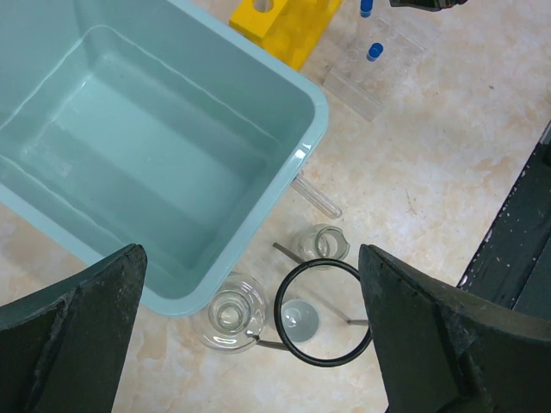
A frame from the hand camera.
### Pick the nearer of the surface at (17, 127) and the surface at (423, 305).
the surface at (423, 305)

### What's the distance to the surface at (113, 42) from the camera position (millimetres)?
406 mm

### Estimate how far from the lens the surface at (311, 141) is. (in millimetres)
290 mm

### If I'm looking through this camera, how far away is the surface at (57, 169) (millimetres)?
393 mm

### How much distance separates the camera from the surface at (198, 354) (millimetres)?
386 mm

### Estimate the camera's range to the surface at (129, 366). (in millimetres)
375 mm

